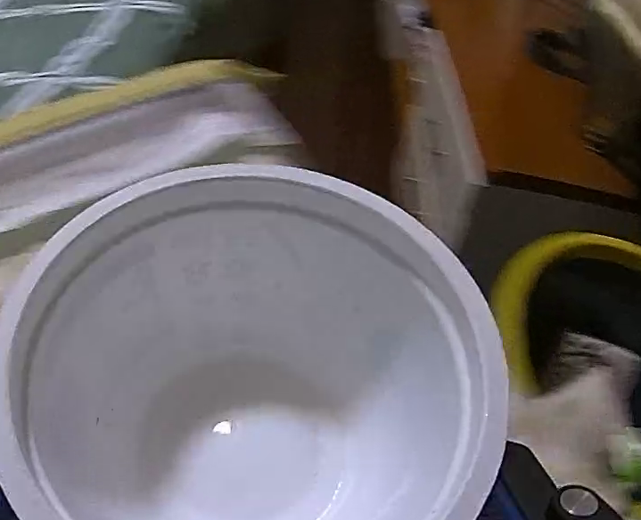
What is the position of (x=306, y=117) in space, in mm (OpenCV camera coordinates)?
(-41, -469, 1774)

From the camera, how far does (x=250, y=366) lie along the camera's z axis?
0.119 metres

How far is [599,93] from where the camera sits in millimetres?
740

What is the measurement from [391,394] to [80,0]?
1.035 meters

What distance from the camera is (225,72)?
360 mm

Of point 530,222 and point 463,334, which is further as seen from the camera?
point 530,222

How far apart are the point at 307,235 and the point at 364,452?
0.047 m

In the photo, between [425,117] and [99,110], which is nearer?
[99,110]

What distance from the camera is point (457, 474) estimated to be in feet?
0.277

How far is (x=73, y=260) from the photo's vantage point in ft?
0.304

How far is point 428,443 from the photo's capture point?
0.319ft

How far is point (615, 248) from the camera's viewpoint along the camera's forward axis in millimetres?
396

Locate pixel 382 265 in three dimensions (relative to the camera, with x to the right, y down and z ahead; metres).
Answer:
(0.012, 0.001, 0.108)

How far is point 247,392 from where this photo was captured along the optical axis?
118 millimetres

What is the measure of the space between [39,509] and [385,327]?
7.3cm

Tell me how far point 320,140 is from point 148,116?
4.612ft

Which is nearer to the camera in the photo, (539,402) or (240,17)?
(539,402)

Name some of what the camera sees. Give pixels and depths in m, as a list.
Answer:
- empty white bowl (246, 404): 0.117 m
